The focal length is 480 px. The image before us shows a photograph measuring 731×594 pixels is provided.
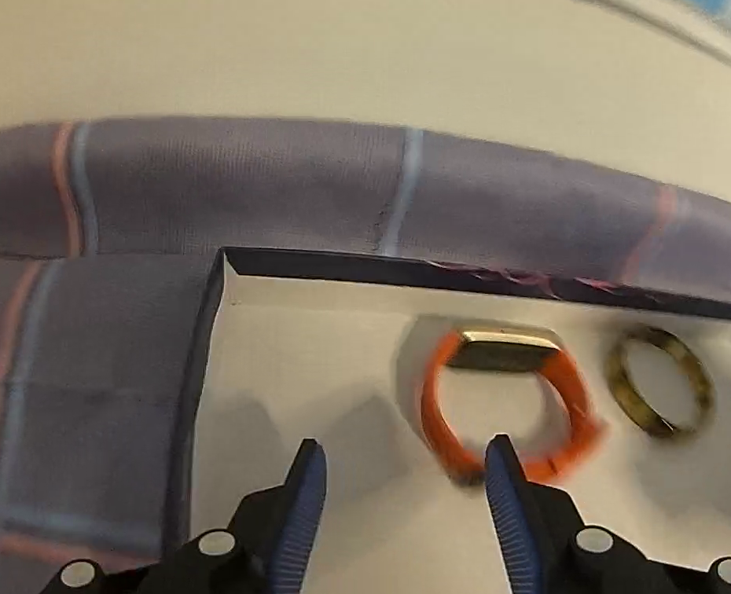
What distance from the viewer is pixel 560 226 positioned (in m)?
0.249

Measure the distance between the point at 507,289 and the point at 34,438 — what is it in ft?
0.635

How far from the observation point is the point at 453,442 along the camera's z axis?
0.152m

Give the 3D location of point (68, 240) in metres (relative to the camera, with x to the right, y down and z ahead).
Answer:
(-0.160, -0.033, 0.224)

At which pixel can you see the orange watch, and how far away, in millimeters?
[510, 403], 180 millimeters

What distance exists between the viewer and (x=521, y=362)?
0.181 m

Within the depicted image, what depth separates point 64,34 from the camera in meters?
0.172

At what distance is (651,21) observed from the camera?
0.184 m

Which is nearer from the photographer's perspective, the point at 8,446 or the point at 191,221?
the point at 8,446

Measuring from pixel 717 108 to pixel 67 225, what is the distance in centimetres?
37.4

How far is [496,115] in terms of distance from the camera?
0.229 metres

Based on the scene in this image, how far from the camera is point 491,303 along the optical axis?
0.195 m

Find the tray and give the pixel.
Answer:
(212,372)

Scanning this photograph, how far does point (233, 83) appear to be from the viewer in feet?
0.679

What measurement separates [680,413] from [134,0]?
1.033 ft

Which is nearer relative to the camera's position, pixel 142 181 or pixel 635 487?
pixel 635 487

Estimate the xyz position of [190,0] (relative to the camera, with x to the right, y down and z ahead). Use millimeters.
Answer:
(-79, -131, 174)

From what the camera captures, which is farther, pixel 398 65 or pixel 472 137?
pixel 472 137

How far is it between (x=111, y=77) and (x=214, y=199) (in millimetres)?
84
